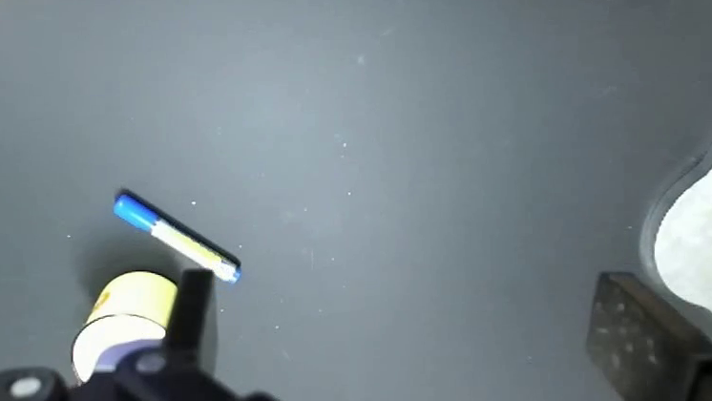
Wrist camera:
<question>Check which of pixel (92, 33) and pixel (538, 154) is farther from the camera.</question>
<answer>Pixel (538, 154).</answer>
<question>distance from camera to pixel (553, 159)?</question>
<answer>~64.4 cm.</answer>
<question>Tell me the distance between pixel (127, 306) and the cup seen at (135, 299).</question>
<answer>~1.5 cm.</answer>
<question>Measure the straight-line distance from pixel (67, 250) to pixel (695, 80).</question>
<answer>~57.0 cm.</answer>
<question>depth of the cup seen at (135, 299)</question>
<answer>~59.3 cm.</answer>
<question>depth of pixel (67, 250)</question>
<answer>~62.4 cm.</answer>
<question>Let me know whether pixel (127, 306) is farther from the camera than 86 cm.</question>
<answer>No.</answer>
